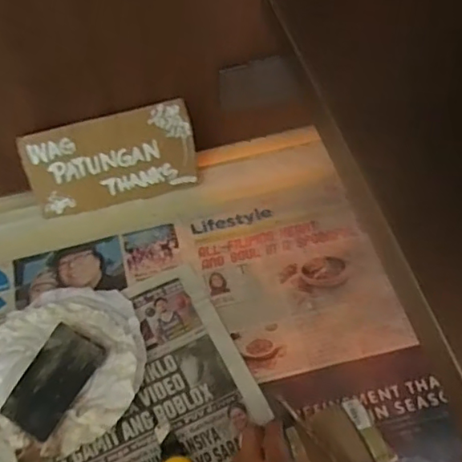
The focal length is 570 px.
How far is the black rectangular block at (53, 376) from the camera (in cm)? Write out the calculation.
Opposite edges: (85, 335), (20, 430)
Physical size: about 12.8 cm
Apparent size = sqrt((85 - 20)^2 + (430 - 335)^2) = 115 px
Depth = focal length * physical size / apparent size = 570 * 12.8 / 115 = 63.4 cm
